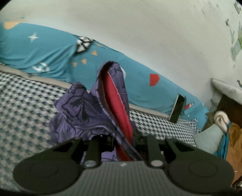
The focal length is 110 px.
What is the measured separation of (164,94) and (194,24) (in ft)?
1.394

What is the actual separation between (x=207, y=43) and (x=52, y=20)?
823 mm

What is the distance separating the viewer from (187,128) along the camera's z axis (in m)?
0.578

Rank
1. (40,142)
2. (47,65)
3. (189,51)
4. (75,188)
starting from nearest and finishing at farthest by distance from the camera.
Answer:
(75,188) < (40,142) < (47,65) < (189,51)

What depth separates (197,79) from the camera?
594 millimetres

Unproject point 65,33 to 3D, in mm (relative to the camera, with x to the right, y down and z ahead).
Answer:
(-213, -258, 307)

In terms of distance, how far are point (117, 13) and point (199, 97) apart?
0.739m

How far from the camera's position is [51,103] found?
0.901 ft

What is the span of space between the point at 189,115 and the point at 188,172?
70.8cm

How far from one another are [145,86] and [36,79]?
1.415ft

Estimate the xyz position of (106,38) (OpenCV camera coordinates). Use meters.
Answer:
(-0.072, -0.280, 0.418)

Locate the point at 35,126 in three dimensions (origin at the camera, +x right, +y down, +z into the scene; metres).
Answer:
(-0.215, 0.056, 0.207)

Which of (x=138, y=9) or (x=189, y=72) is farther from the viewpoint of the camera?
(x=189, y=72)

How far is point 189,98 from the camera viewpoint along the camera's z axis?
1.882ft

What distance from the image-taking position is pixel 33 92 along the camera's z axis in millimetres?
261

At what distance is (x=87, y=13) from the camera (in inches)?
13.13

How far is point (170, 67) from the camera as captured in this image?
1.739 feet

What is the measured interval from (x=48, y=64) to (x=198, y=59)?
746 mm

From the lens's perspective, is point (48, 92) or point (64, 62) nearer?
point (48, 92)

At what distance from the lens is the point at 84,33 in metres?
0.389

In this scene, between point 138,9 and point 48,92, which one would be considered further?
point 138,9

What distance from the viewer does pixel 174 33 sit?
1.378ft

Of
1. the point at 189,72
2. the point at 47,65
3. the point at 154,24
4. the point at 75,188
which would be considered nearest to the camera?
the point at 75,188
